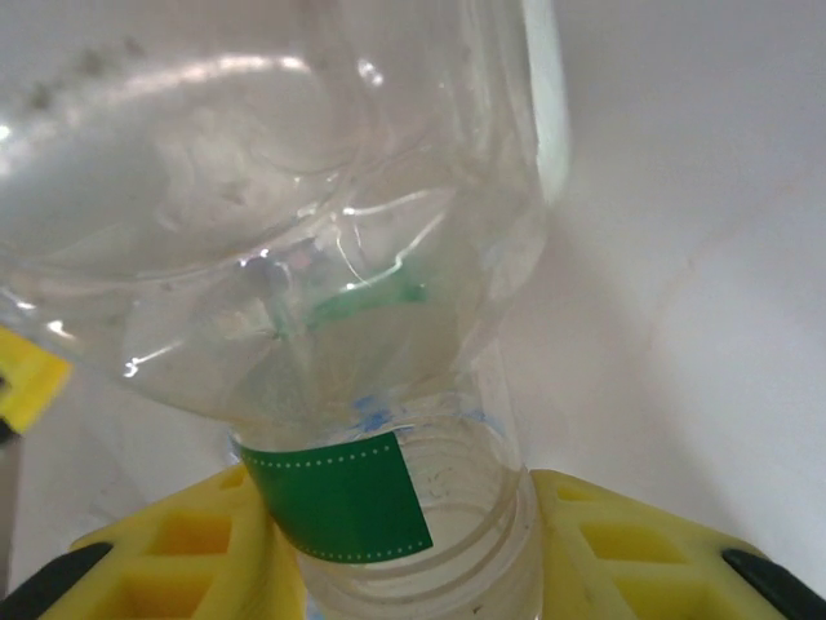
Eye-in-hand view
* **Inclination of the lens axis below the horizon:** 63 deg
